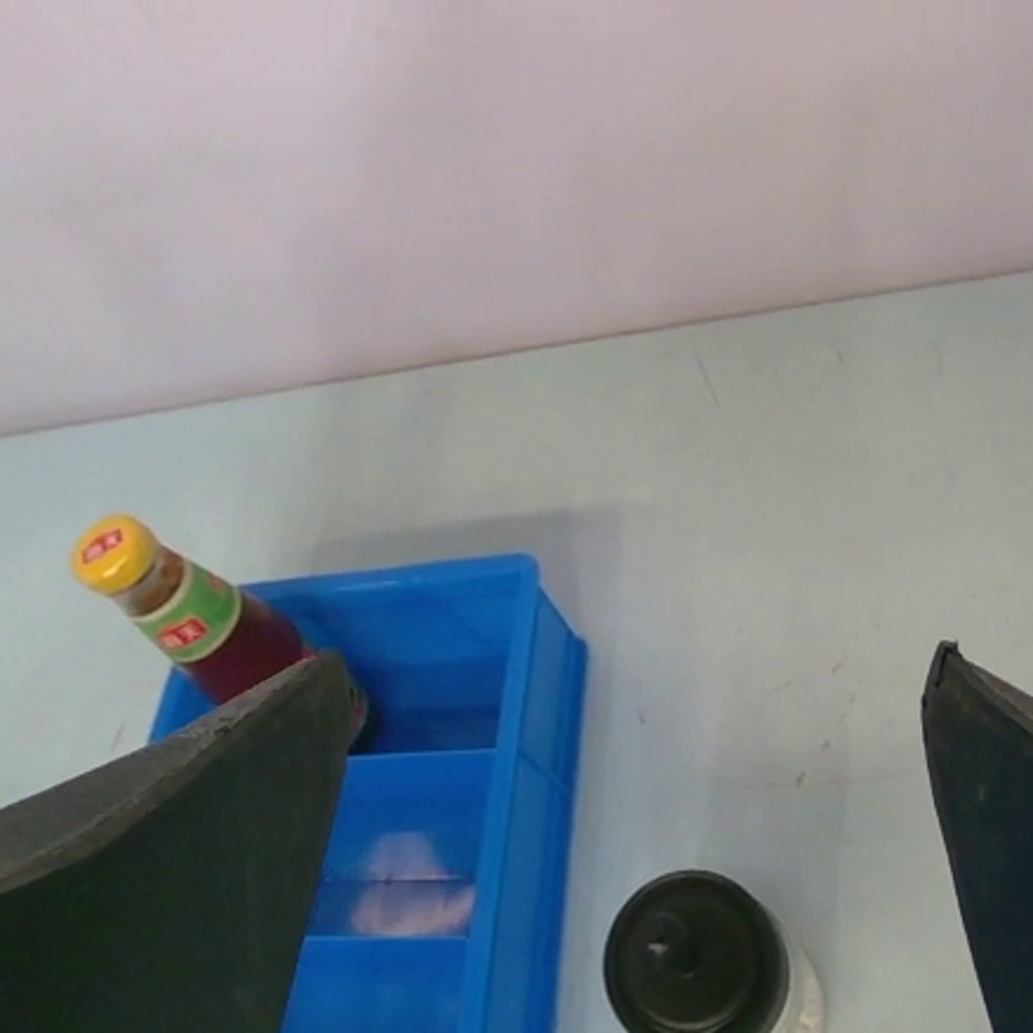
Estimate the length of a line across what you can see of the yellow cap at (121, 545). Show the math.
True size ≈ 3.2 cm
Opposite edges: (86, 581), (142, 525)
Size in pixels = √((142 - 86)² + (581 - 525)²) = 79 px
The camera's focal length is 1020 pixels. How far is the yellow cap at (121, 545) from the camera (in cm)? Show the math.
Depth = focal length · true size / size in pixels = 1020 · 3.2 / 79 = 41.3 cm
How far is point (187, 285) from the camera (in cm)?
66.8
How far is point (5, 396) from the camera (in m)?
0.781
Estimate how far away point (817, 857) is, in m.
0.458
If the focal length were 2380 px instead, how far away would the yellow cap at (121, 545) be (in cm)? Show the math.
Depth = focal length · true size / size in pixels = 2380 · 3.2 / 79 = 96.4 cm
